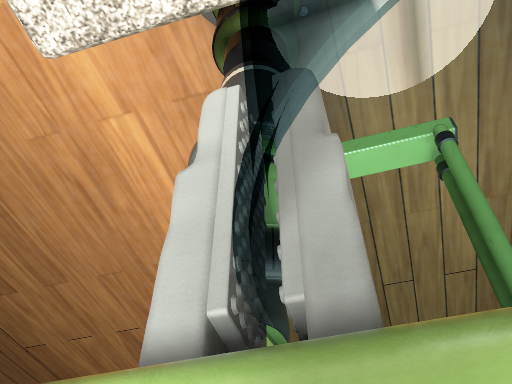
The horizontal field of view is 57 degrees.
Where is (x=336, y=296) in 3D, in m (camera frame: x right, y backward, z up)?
(0.011, -0.066, -0.014)

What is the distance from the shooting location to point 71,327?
8.146ft

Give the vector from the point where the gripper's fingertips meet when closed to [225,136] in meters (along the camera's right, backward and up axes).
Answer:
(-0.010, 0.036, -0.020)

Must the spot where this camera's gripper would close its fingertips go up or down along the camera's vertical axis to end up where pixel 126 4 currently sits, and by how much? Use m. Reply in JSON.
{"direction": "up", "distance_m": 0.151}

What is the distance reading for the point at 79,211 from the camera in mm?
1927

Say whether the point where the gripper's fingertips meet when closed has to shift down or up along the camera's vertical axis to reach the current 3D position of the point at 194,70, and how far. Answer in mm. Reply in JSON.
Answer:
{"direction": "up", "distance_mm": 354}

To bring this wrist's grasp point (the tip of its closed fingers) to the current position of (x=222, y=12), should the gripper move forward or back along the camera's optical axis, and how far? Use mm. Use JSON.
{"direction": "forward", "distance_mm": 727}

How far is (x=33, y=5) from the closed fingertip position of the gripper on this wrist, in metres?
0.420

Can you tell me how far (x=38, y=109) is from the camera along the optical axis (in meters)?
1.611

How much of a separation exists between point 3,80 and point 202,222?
1.702m

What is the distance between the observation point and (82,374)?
2811 millimetres

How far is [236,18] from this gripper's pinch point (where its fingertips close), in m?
0.716

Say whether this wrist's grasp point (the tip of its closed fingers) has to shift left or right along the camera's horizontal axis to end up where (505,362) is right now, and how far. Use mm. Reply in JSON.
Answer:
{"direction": "right", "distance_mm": 19}

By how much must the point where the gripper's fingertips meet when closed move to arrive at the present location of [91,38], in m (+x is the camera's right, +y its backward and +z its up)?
(-0.172, -0.347, 0.125)

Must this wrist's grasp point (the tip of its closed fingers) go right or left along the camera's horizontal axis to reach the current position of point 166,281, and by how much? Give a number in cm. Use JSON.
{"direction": "left", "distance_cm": 1.8}

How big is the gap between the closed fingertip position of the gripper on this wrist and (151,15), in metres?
0.376

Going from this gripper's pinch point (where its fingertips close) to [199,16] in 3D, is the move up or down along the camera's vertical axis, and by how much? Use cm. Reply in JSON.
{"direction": "up", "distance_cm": 48.3}

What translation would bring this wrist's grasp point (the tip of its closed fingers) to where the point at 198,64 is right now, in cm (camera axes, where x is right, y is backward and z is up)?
(-18.4, -135.9, 36.9)

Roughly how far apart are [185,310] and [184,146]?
166.8 cm

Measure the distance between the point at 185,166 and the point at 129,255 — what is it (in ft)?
1.913
